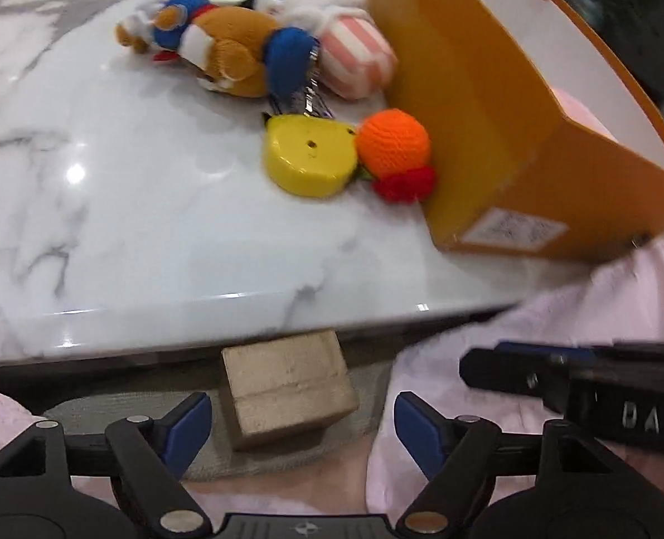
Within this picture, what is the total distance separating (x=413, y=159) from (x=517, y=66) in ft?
0.259

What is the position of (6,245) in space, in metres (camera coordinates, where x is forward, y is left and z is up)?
(0.162, 0.164, 0.015)

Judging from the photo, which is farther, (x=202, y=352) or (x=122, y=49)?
(x=122, y=49)

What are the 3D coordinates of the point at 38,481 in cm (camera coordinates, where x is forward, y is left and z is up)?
(5.4, 5.4, -3.9)

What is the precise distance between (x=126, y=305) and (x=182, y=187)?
0.240 feet

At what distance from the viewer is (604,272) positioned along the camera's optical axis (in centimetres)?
22.5

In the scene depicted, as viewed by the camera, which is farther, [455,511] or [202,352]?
[202,352]

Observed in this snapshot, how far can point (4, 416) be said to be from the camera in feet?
0.439

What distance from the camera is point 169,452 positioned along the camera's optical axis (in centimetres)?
9.1

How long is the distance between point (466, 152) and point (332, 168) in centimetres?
7.5

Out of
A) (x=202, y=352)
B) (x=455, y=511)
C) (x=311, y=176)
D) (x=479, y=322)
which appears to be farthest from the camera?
(x=479, y=322)

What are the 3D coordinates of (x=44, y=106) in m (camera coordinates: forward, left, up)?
(0.206, 0.183, 0.110)

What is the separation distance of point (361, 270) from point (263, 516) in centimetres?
17.2

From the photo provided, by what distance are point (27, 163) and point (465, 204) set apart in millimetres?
250

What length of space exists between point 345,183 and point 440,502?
194 millimetres

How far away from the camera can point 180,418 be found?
103 mm

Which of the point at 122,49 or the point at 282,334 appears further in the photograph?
the point at 122,49

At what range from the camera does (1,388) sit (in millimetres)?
151

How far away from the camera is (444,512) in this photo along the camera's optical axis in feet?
0.198

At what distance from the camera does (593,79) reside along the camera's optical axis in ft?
1.054

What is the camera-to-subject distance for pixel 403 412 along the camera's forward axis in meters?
0.124

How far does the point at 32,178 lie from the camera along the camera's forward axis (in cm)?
18.3

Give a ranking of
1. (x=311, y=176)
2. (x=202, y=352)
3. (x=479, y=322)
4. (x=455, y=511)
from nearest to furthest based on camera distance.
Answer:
(x=455, y=511), (x=202, y=352), (x=311, y=176), (x=479, y=322)
